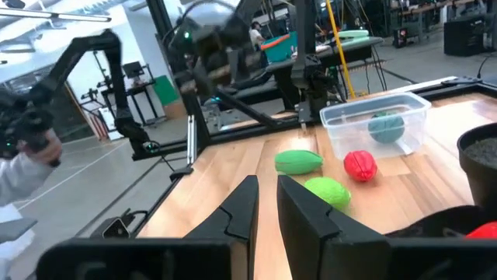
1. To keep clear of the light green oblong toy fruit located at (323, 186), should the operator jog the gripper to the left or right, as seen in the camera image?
left
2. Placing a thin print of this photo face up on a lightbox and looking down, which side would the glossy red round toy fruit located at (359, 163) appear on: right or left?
right
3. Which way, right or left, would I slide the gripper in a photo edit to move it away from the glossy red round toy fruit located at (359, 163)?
left
